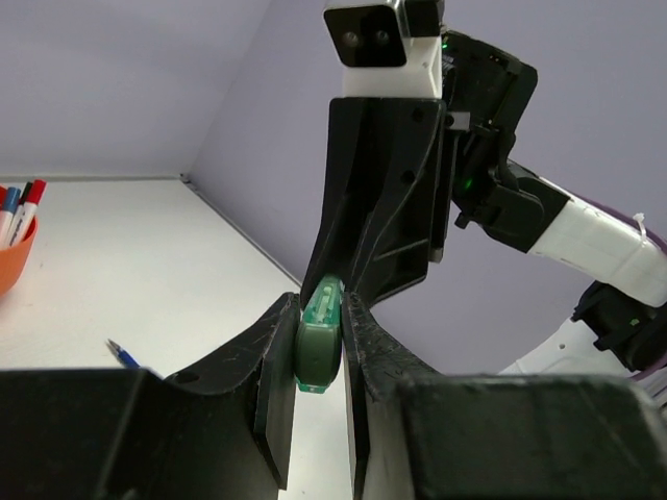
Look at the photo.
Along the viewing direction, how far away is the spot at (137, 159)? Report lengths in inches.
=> approximately 33.3 in
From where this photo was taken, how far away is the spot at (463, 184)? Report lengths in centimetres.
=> approximately 31.7 cm
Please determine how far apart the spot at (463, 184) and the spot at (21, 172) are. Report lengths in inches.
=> approximately 28.3 in
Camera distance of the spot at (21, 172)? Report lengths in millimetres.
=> approximately 669 mm
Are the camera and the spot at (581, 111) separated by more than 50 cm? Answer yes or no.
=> yes
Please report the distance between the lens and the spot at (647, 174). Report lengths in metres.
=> approximately 0.633 m
